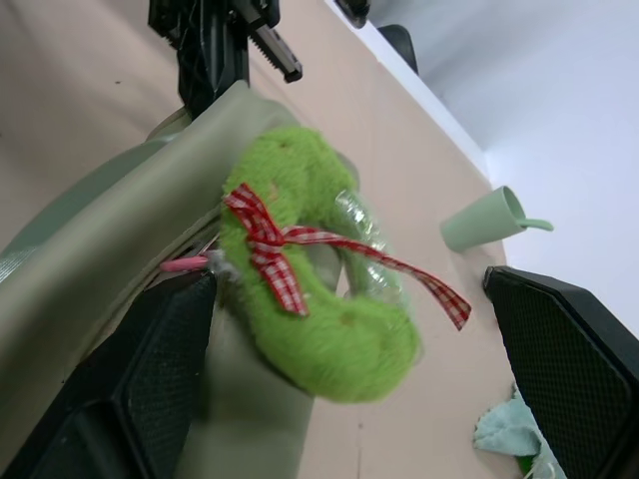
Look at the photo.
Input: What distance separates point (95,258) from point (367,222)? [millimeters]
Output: 78 millimeters.
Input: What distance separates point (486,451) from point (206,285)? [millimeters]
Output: 424 millimeters.
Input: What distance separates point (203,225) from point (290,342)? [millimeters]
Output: 44 millimeters.
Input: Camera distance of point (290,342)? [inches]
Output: 3.9 inches.
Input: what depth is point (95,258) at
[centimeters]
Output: 8.9 centimeters.
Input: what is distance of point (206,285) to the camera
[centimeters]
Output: 8.7 centimeters.
